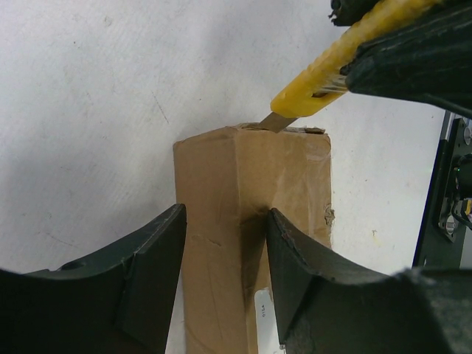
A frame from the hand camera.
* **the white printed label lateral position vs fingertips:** 23 millimeters right
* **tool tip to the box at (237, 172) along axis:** 5 millimeters
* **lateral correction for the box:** 6 millimeters right
